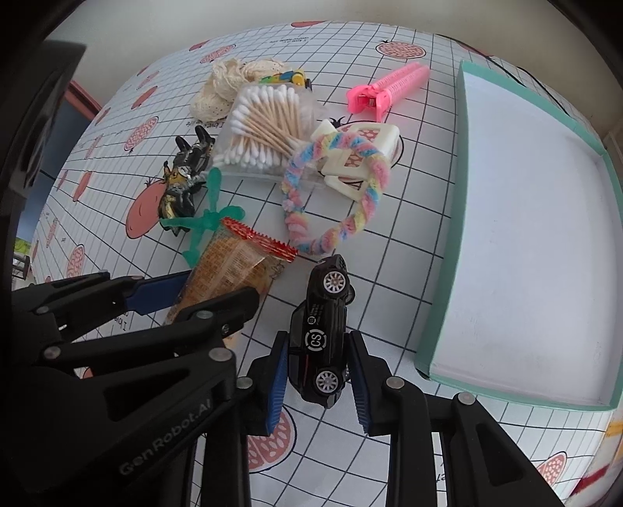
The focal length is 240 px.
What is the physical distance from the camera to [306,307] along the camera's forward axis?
0.355 feet

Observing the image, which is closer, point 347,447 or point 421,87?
point 347,447

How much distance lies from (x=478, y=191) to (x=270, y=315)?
0.17 meters

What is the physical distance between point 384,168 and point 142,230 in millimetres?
214

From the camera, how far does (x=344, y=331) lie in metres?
0.10

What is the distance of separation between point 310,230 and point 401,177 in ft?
0.24

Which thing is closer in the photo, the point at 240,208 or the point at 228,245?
the point at 228,245

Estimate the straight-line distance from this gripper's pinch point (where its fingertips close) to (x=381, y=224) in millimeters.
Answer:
80

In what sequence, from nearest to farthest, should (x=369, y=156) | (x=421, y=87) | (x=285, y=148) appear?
(x=369, y=156), (x=285, y=148), (x=421, y=87)

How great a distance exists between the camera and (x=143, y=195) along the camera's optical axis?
19.5 cm

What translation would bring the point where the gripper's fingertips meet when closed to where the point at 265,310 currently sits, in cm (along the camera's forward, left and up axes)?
(1.5, 3.2, 1.5)

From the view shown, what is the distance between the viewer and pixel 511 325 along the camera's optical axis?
11.2 cm

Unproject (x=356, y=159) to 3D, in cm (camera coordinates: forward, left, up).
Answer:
(12.2, -2.3, 6.5)

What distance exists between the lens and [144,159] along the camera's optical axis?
214 millimetres

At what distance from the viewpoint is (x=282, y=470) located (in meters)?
0.12

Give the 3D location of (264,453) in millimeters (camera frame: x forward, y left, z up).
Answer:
(122, 33, -116)

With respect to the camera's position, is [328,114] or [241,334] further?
[328,114]

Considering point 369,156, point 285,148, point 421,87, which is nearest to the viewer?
point 369,156

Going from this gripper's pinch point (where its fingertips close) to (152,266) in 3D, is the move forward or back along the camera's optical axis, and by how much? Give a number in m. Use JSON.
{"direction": "forward", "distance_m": 0.040}

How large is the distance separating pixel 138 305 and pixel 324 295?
9.9cm

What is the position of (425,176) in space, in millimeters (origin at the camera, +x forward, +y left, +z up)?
(146, -77, 69)

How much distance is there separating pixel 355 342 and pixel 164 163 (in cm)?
24.6

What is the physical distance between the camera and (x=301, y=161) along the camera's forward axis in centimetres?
12.6

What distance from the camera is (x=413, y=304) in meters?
0.13

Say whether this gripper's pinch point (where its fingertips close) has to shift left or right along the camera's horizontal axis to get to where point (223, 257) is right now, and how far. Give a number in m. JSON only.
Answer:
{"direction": "left", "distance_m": 0.053}

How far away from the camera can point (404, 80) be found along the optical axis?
0.476 ft

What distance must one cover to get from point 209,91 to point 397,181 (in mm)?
231
